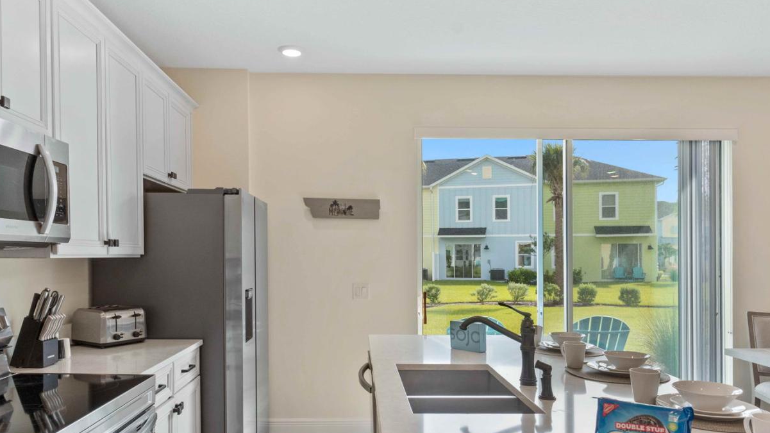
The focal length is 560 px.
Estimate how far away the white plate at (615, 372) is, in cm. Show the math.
Opposite edges: (591, 361), (655, 370)
Physical size ≈ 22.1 cm
Size in pixels = √((655 − 591)² + (370 − 361)²) = 65 px
Depth = focal length × physical size / size in pixels = 560 × 22.1 / 65 = 190.4 cm
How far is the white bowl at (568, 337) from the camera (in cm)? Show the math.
Opposite edges: (552, 340), (581, 334)
Physical size ≈ 12.2 cm
Size in pixels = √((581 − 552)² + (340 − 334)²) = 30 px
Depth = focal length × physical size / size in pixels = 560 × 12.2 / 30 = 227.7 cm
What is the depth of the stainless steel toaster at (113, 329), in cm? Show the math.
Opposite edges: (71, 328), (146, 325)
Physical size ≈ 36.8 cm
Size in pixels = √((146 − 71)² + (328 − 325)²) = 75 px
Depth = focal length × physical size / size in pixels = 560 × 36.8 / 75 = 274.8 cm
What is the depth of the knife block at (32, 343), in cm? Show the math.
Opposite edges: (30, 315), (30, 368)
Physical size ≈ 21.1 cm
Size in pixels = 368 − 315 = 53 px
Depth = focal length × physical size / size in pixels = 560 × 21.1 / 53 = 222.9 cm
